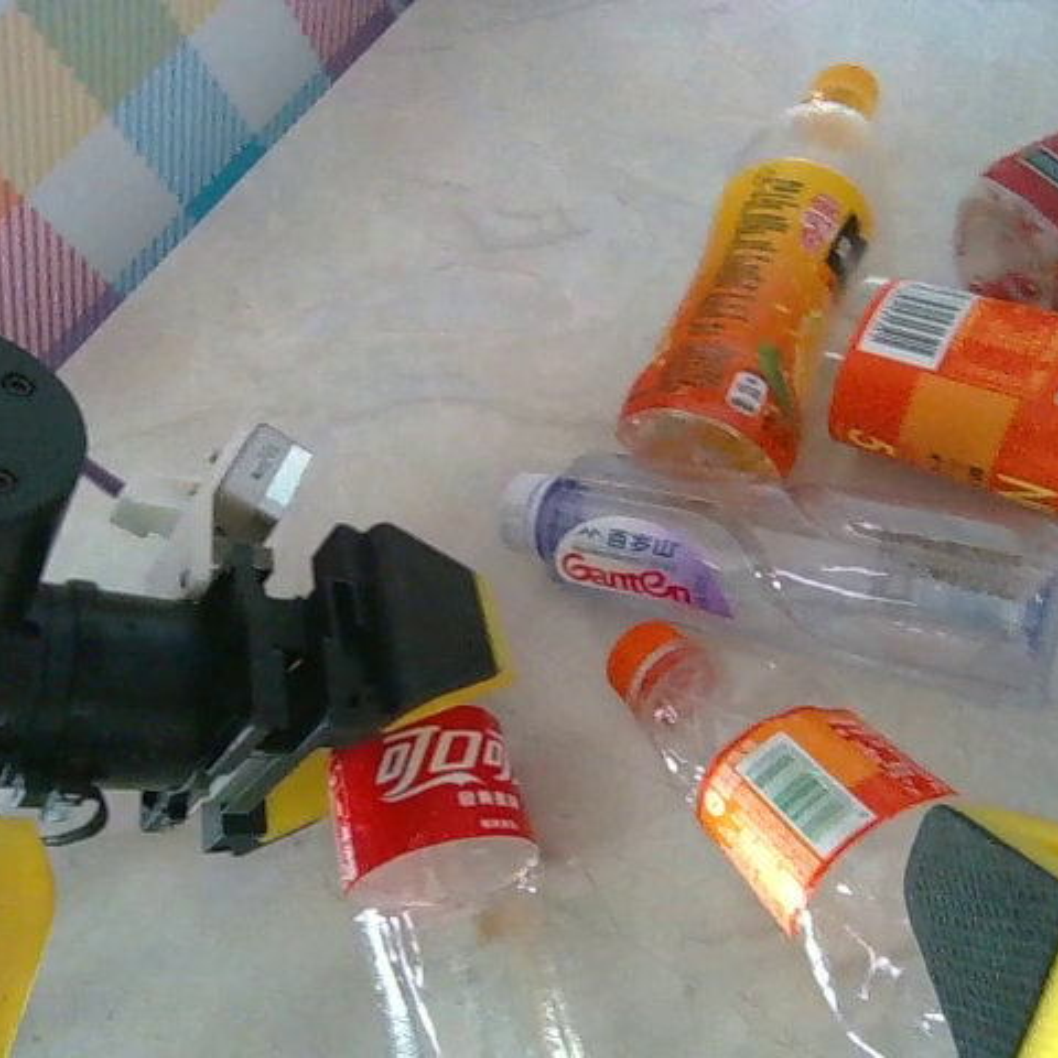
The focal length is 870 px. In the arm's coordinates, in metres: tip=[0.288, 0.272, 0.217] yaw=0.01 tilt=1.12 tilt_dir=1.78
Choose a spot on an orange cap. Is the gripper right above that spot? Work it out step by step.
Orange cap: pixel (851, 87)
Where the gripper would land: (750, 1039)
Offset right in the image ≈ 0.116 m
Offset up in the image ≈ 0.340 m
Image right, in the arm's axes = (cos(yaw), sin(yaw)) = (cos(0.01), sin(0.01)) = (1.000, 0.010)
Image up, in the arm's axes = (-sin(yaw), cos(yaw)) = (-0.010, 1.000)
Move = offset right × image right + offset up × image up = 0.116 × (1.000, 0.010) + 0.340 × (-0.010, 1.000) = (0.113, 0.341) m
Target = tip + move = (0.288, 0.272) + (0.113, 0.341) = (0.401, 0.613) m
Length of the move = √(0.113² + 0.341²) = 0.359 m
Lined up (within 0.02 m)? 0.359 ≥ 0.02, so no
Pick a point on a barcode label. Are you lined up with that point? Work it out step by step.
Barcode label: pixel (920, 318)
Where the gripper would land: (750, 1039)
Offset right in the image ≈ 0.098 m
Offset up in the image ≈ 0.185 m
Image right, in the arm's axes = (cos(yaw), sin(yaw)) = (cos(0.01), sin(0.01)) = (1.000, 0.010)
Image up, in the arm's axes = (-sin(yaw), cos(yaw)) = (-0.010, 1.000)
Move = offset right × image right + offset up × image up = 0.098 × (1.000, 0.010) + 0.185 × (-0.010, 1.000) = (0.096, 0.186) m
Target = tip + move = (0.288, 0.272) + (0.096, 0.186) = (0.384, 0.458) m
Length of the move = √(0.096² + 0.186²) = 0.209 m
Lined up (within 0.02 m)? 0.209 ≥ 0.02, so no
